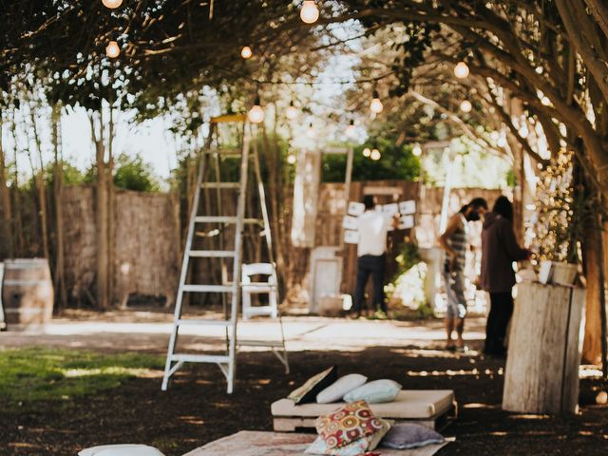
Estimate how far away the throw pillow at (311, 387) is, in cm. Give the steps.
Edges: (293, 402), (337, 369)
Physical size ≈ 38.3 cm
Size in pixels = √((337 - 293)² + (402 - 369)²) = 55 px
Focal length ≈ 1060 px
Depth = focal length × physical size / size in pixels = 1060 × 38.3 / 55 = 738.1 cm
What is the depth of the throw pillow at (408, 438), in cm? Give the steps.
Edges: (381, 440), (444, 440)
Physical size ≈ 39.5 cm
Size in pixels = 444 - 381 = 63 px
Depth = focal length × physical size / size in pixels = 1060 × 39.5 / 63 = 664.6 cm
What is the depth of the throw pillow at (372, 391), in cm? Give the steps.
Edges: (343, 396), (401, 390)
Physical size ≈ 39.2 cm
Size in pixels = √((401 - 343)² + (396 - 390)²) = 58 px
Depth = focal length × physical size / size in pixels = 1060 × 39.2 / 58 = 716.4 cm
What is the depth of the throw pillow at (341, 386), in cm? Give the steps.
Edges: (318, 403), (362, 374)
Physical size ≈ 36.0 cm
Size in pixels = √((362 - 318)² + (403 - 374)²) = 53 px
Depth = focal length × physical size / size in pixels = 1060 × 36.0 / 53 = 720.0 cm
